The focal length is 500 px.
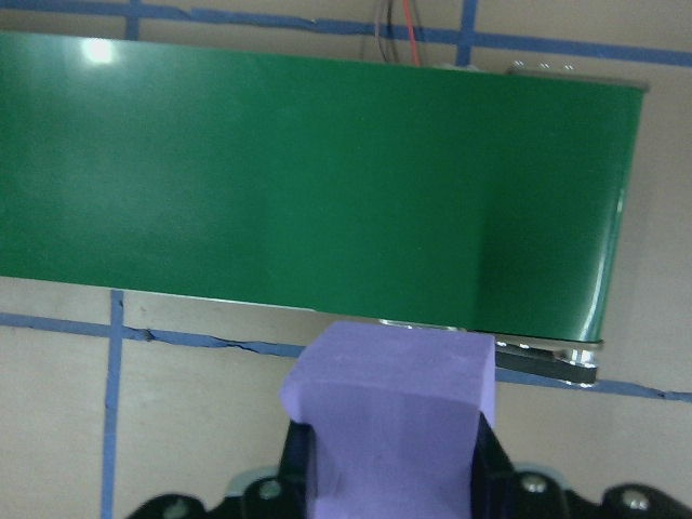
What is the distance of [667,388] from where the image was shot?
0.375 meters

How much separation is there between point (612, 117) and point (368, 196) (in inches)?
5.74

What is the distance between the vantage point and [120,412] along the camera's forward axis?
397 millimetres

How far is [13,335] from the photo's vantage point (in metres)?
0.394

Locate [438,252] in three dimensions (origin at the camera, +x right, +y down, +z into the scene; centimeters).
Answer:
(5.2, -0.4, 29.8)

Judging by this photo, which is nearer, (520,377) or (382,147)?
(382,147)

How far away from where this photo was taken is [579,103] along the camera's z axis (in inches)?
11.17

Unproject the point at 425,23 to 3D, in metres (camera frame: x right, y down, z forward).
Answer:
(0.053, -0.166, 0.351)

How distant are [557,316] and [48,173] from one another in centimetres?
32.1

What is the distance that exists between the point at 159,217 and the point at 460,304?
0.190 meters

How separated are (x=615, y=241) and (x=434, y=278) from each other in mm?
110

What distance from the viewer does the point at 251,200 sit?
301mm

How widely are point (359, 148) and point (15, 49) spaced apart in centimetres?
21.4

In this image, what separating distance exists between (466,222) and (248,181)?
0.434 ft

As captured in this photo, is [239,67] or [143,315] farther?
[143,315]

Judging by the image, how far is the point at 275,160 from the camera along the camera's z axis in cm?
29.7

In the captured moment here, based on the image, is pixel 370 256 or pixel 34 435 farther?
pixel 34 435

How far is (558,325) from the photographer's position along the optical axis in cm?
29.9

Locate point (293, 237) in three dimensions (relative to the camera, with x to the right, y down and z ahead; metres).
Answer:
(-0.034, -0.013, 0.303)

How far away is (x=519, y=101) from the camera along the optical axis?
28.5 centimetres

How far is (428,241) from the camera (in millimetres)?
298
